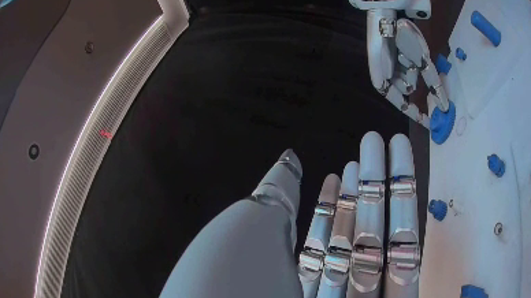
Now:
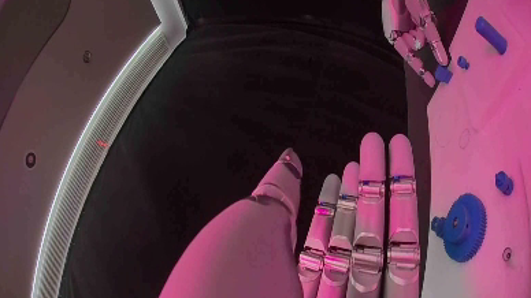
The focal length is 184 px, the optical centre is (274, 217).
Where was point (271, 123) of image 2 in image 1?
[274, 112]
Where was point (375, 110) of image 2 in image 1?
[377, 100]
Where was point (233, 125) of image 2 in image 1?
[236, 113]
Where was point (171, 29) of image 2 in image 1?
[173, 18]
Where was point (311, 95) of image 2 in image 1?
[313, 84]
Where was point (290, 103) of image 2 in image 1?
[293, 92]
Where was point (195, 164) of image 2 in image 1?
[198, 152]
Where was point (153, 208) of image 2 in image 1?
[157, 195]
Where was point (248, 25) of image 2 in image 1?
[250, 15]
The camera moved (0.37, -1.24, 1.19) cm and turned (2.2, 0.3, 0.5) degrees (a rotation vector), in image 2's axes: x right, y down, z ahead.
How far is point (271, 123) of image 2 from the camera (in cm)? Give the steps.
Match in image 1: (274, 112)
Lens distortion: too large to triangulate
Depth by eye ~ 71.4 cm
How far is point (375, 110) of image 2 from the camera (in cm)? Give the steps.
Match in image 1: (377, 100)
Lens distortion: too large to triangulate
Depth by eye ~ 67.0 cm
